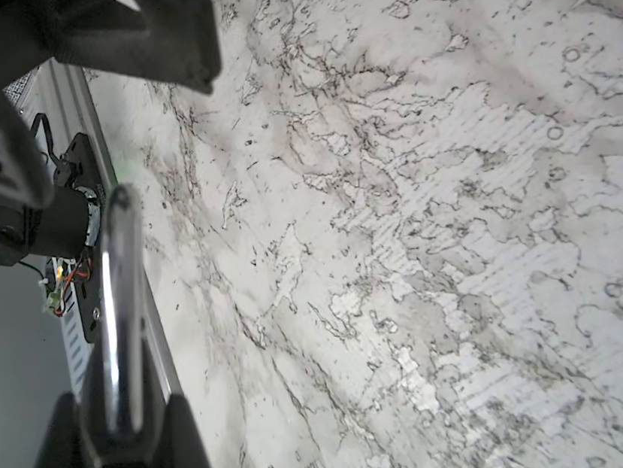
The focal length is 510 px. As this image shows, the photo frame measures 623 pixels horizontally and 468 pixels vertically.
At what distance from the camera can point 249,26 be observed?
35.9 cm

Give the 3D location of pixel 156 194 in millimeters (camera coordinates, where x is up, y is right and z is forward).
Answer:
(28, -125, 404)

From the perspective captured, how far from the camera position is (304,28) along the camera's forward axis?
1.077ft

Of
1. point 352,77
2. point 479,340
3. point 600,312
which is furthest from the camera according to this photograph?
point 352,77

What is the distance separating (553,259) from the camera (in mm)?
243

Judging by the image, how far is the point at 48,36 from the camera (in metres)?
0.12

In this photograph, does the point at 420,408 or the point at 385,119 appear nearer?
the point at 420,408

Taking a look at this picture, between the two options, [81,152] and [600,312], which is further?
[81,152]

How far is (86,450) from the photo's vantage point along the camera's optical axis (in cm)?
6.8

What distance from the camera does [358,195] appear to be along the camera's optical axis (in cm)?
29.4

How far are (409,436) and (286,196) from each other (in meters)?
0.13

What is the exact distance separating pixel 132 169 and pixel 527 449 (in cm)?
32.0

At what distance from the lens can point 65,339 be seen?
1.497 feet

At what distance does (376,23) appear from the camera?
0.30 m

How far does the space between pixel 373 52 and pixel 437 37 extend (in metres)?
0.03

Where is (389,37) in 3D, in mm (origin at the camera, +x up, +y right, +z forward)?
(101, 41, 294)

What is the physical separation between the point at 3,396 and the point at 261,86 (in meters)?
0.45
